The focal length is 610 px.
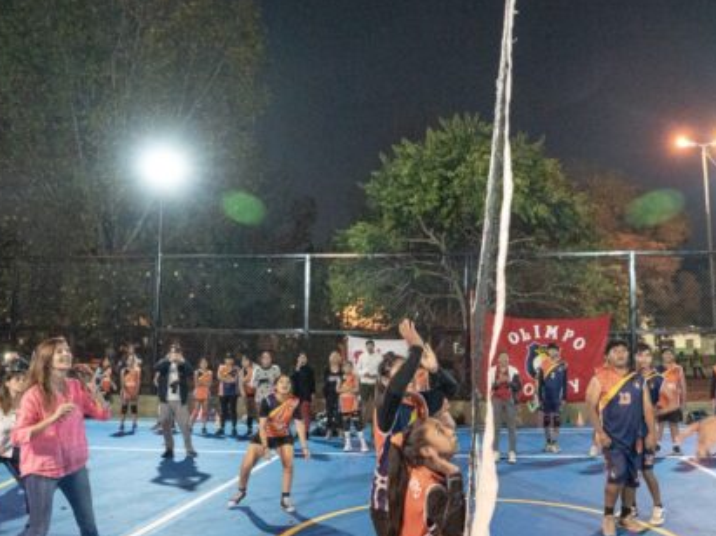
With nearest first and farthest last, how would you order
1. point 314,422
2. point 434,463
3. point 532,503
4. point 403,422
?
point 434,463, point 403,422, point 532,503, point 314,422

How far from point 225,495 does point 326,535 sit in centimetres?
270

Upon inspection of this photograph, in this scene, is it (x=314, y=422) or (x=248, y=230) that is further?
(x=248, y=230)

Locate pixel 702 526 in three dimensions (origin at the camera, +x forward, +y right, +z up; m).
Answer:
(6.95, 4.26, -3.20)

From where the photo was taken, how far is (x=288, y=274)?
2488 centimetres

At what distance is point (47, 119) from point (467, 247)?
1525cm

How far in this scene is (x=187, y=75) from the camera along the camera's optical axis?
77.3 ft

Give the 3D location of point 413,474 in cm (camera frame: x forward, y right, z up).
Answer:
(348, 34, -121)

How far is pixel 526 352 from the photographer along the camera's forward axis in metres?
15.6

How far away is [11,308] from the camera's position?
64.4ft

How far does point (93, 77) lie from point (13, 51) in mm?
2625

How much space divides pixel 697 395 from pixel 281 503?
1056 inches

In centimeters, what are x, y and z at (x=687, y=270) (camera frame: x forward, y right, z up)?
(2868, 1642, -14)

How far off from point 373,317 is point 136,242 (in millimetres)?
10377

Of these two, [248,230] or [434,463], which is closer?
[434,463]

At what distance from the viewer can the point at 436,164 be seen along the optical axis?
20606 millimetres

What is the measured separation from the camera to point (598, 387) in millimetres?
7418

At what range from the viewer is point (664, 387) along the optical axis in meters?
11.4

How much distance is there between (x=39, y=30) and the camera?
888 inches

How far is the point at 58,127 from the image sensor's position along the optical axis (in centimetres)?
2282

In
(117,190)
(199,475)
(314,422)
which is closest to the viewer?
(199,475)

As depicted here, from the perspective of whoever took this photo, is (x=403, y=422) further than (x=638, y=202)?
No

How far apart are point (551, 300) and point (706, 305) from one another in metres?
15.1
